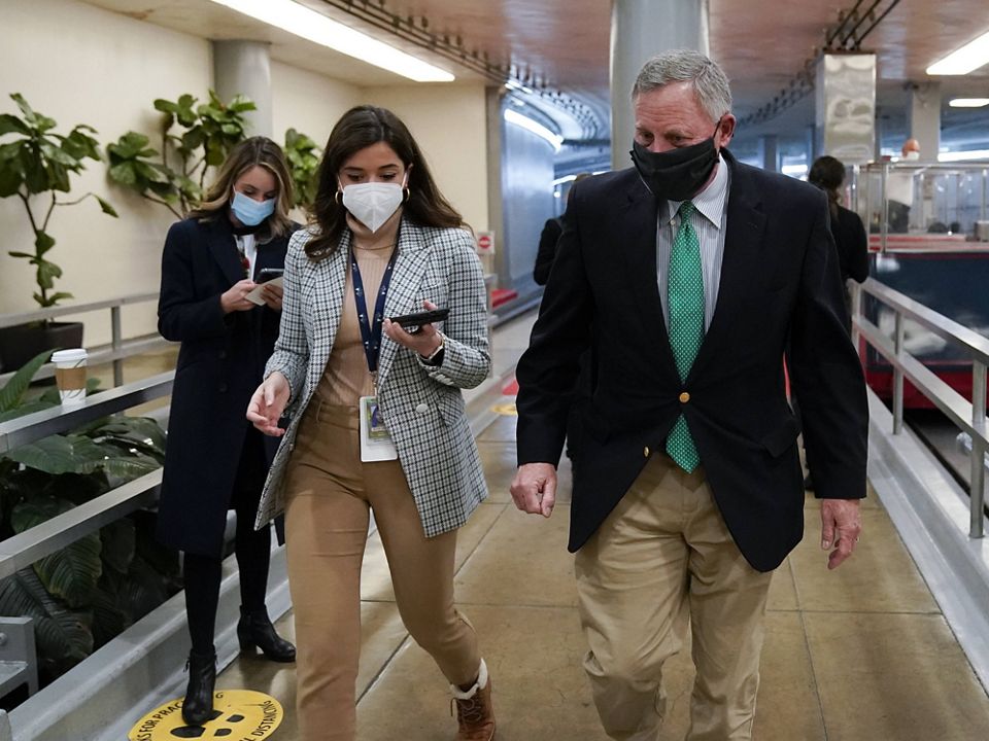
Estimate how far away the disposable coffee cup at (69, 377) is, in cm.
343.2
